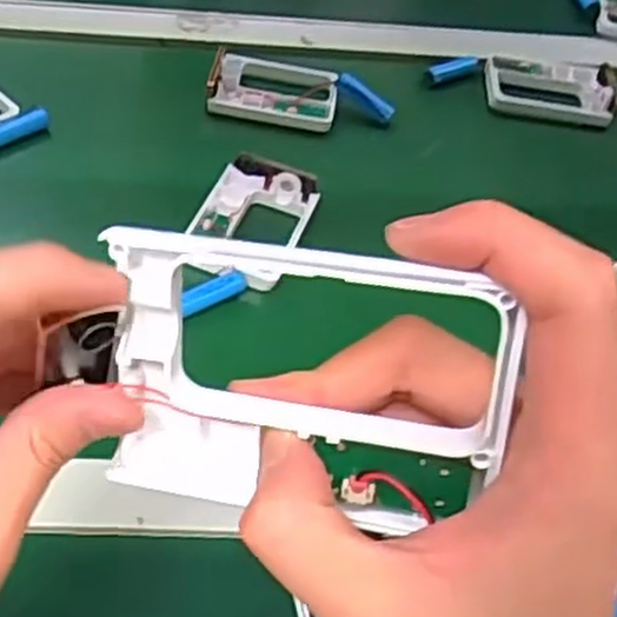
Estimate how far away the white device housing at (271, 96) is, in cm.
68.4
